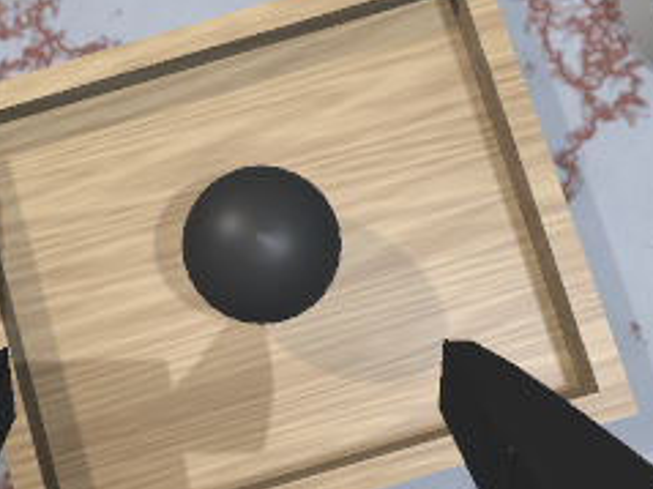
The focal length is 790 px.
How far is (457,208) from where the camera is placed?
224 mm

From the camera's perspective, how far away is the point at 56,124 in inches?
8.54

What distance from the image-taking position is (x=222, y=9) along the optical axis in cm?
22.7

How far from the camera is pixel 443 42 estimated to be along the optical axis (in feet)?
0.748

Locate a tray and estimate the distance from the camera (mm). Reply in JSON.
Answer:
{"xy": [312, 392], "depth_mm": 216}

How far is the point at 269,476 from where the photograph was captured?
21.3cm

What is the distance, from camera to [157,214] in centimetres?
21.7

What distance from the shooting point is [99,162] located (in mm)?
217

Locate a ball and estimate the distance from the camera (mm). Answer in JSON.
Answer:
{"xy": [260, 244], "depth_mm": 179}
